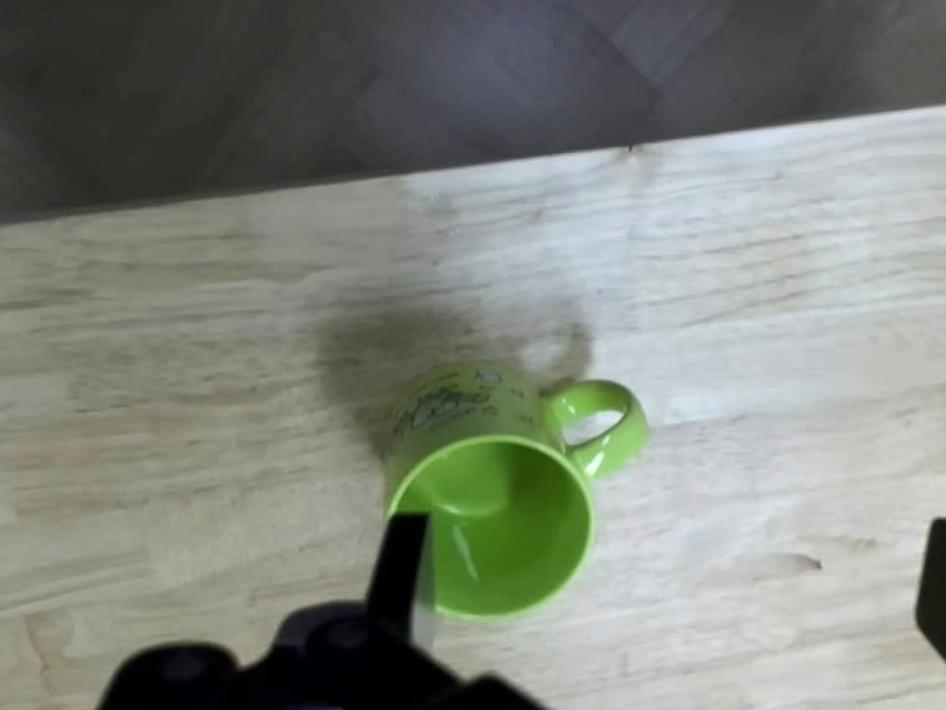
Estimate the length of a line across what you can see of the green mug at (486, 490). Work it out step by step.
Actual size ≈ 8.5 cm
Endpoints: (387, 473), (591, 509)
Size in pixels = sqrt((591 - 387)^2 + (509 - 473)^2) = 207 px
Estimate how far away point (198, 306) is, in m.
0.410
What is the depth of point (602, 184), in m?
0.411
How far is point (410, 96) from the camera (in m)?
1.028
